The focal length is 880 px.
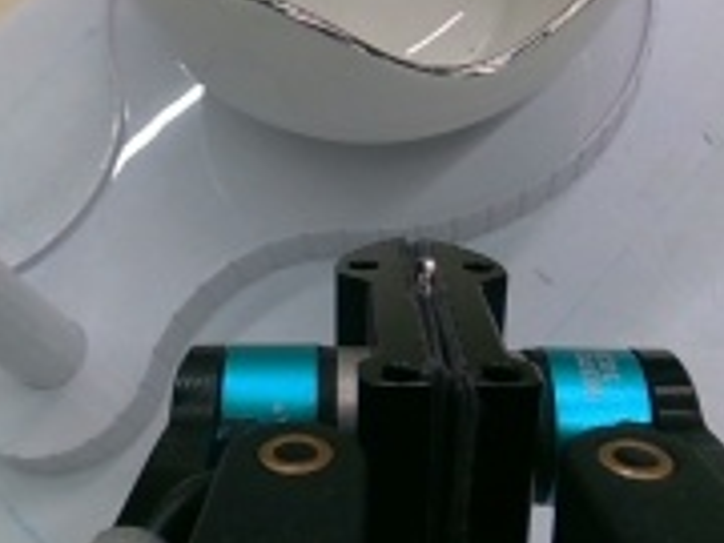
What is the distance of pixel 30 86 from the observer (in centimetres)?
27.9

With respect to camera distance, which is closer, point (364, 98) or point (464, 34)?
point (364, 98)

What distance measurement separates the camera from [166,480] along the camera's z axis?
78 mm

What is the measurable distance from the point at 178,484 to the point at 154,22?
14.8cm

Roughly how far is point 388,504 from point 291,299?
16.1 cm

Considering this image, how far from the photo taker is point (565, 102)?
0.248 m

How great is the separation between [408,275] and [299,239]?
0.395ft

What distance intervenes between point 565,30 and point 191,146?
0.112m

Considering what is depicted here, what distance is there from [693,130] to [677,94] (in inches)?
0.51

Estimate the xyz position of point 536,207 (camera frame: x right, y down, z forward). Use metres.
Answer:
(0.049, -0.018, 0.251)

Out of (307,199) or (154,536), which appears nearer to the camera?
(154,536)

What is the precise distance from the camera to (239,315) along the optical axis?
245 mm

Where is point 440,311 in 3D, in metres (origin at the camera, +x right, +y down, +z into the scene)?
(0.009, 0.005, 0.104)

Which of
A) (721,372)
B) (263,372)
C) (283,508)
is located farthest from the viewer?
(721,372)

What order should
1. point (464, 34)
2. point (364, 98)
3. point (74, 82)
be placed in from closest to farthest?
point (364, 98) < point (464, 34) < point (74, 82)

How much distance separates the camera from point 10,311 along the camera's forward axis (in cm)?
19.5

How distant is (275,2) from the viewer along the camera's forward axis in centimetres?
17.2

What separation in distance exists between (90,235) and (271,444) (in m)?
0.184

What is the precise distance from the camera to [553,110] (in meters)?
0.247

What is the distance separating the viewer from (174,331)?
234 millimetres

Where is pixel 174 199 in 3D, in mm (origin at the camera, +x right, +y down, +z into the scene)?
(-53, -20, 245)

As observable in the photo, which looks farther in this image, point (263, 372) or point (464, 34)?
point (464, 34)

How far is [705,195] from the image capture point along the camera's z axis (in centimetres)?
24.9
